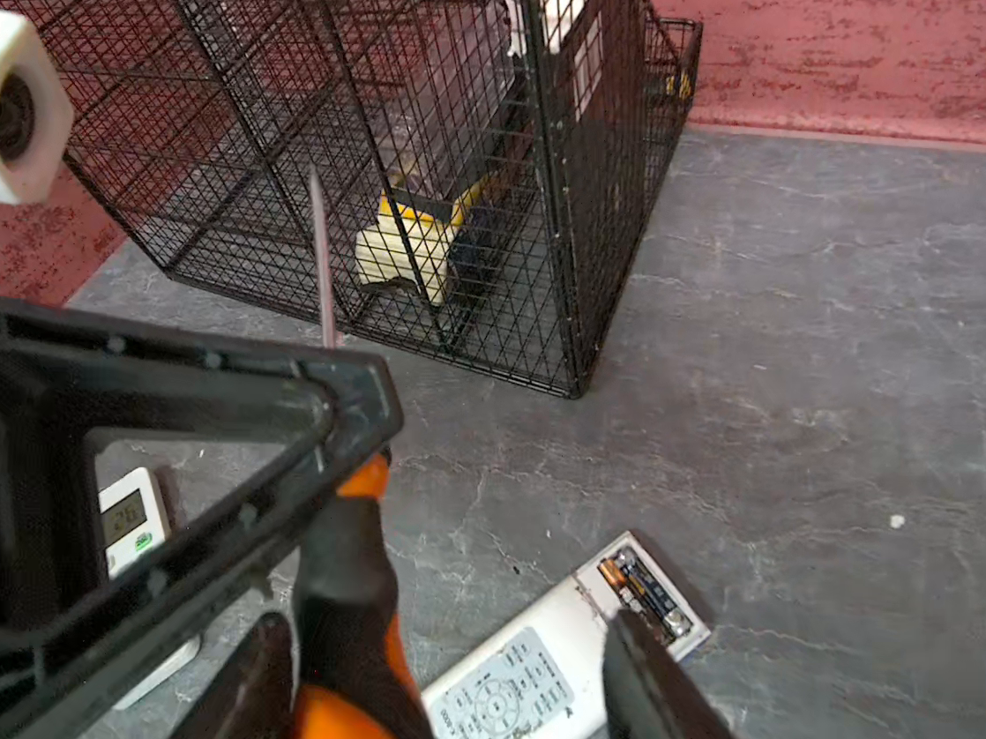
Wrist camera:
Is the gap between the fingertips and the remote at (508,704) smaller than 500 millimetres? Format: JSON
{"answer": true}
